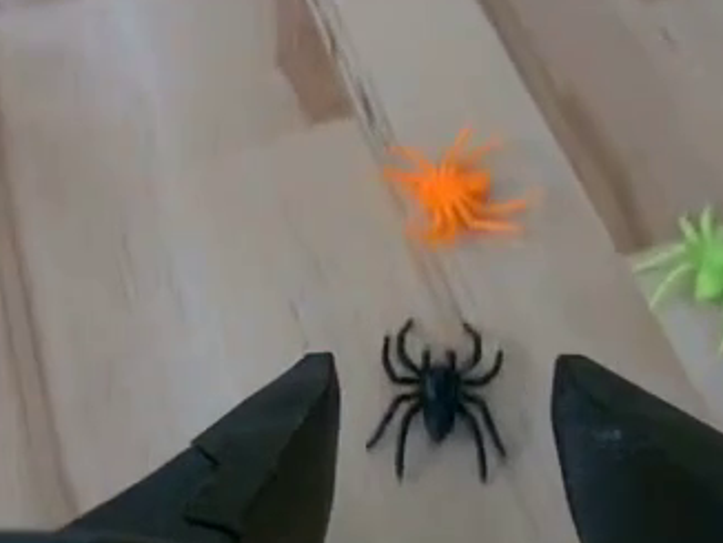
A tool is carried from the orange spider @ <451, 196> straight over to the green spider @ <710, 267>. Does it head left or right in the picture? right
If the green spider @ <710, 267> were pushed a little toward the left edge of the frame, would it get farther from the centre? no
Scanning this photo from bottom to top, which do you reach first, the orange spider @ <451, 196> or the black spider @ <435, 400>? the black spider
